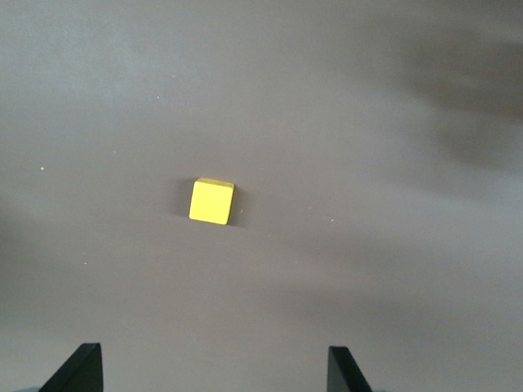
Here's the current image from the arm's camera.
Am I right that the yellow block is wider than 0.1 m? Nope
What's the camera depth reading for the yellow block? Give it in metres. 0.493 m, roughly.
